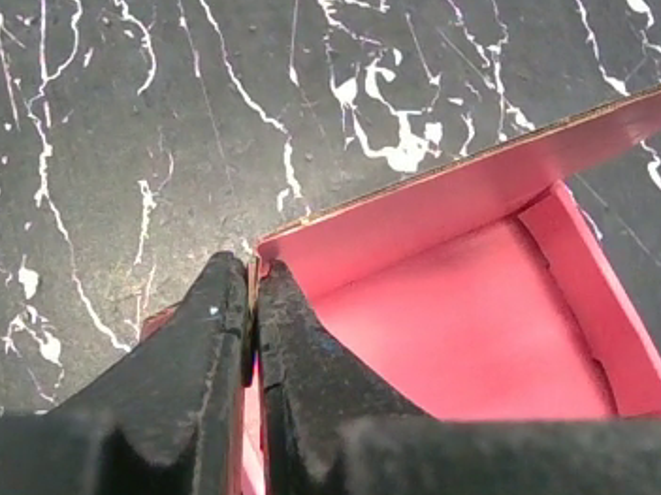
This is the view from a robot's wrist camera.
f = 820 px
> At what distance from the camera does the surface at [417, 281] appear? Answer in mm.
About 272 mm.
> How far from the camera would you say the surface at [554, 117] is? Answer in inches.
I'd estimate 11.9 in.
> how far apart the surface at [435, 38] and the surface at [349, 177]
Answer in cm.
It's about 6.4 cm.
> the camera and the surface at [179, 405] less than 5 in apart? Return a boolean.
True
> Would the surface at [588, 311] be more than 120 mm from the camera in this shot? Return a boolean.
True
